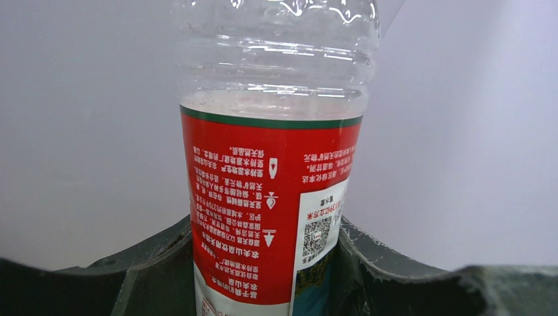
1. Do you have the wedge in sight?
no
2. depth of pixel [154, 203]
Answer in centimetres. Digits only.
46.6
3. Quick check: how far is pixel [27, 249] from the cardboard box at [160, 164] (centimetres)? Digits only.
no cardboard box in this image
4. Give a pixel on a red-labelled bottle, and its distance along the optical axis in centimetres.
[266, 204], 7.7cm
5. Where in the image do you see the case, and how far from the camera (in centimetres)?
can't see any case
